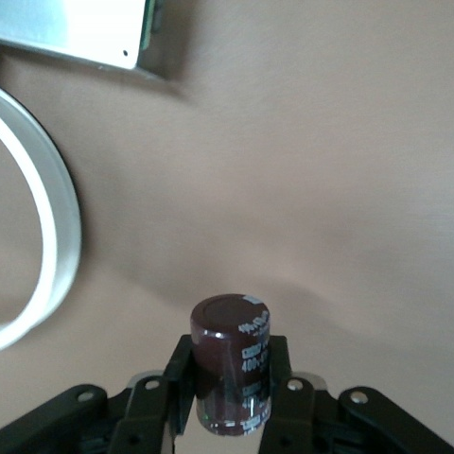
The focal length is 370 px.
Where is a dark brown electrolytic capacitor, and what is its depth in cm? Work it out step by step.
Pixel: (230, 364)
Endpoints: (230, 294), (231, 435)
Span in pixels = sqrt((231 - 230)**2 + (435 - 294)**2) = 141 px
Real span ~ 5.2 cm
Depth = focal length * real span / span in pixels = 370 * 5.2 / 141 = 13.6 cm
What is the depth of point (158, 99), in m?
0.19
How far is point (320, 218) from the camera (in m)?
0.20
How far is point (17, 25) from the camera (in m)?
0.15
